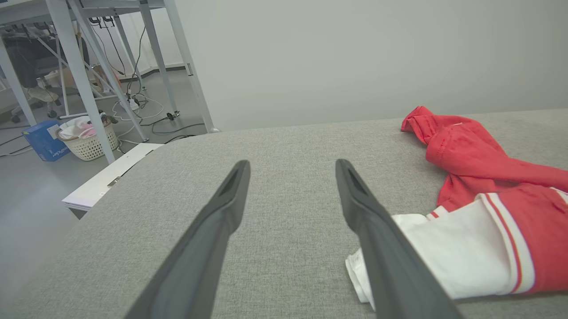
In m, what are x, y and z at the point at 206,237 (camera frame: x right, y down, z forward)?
(-0.023, 0.026, 0.065)

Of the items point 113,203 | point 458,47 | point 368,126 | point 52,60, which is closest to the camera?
point 113,203

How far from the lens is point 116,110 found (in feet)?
5.762

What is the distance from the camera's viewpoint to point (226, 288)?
0.187m

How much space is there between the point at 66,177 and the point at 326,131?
4.469 feet

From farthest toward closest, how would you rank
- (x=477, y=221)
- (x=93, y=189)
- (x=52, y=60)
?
(x=52, y=60) → (x=93, y=189) → (x=477, y=221)

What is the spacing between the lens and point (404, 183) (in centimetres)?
25.8

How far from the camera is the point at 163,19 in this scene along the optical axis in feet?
7.416

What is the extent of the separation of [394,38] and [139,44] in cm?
283.1

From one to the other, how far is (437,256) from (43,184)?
1.603 m

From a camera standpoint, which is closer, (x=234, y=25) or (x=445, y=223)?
(x=445, y=223)

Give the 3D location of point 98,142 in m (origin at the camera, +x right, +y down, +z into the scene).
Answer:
(-0.985, -0.052, 1.124)

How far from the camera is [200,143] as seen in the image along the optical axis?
0.421m

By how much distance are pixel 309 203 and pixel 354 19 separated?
475 mm

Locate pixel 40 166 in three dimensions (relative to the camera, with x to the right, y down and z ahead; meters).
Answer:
(-1.424, 0.081, 1.197)

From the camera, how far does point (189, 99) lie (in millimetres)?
1815

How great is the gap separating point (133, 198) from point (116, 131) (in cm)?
142.2

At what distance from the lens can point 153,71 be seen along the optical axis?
8.729ft

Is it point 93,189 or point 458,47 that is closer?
point 458,47

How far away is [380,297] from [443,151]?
253 mm

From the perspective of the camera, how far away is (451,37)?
505mm

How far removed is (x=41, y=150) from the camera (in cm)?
116.0
